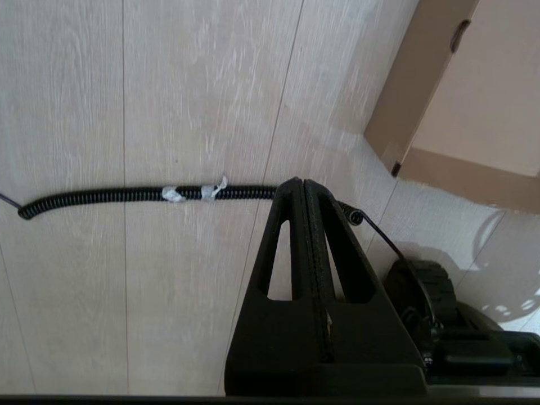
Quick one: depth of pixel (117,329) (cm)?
71.7

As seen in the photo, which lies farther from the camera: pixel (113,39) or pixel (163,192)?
pixel (163,192)

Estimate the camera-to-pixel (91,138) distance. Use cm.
51.0

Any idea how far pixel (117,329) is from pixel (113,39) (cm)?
53.7

